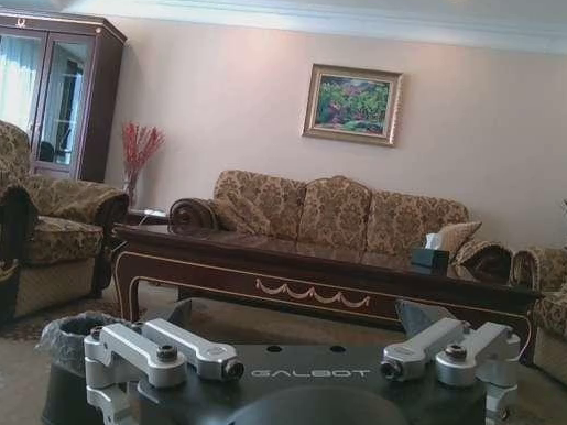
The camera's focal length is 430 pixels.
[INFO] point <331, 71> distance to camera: 379 centimeters
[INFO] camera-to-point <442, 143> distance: 368 centimeters
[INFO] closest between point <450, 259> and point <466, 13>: Point <450, 259>
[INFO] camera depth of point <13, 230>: 172 centimeters
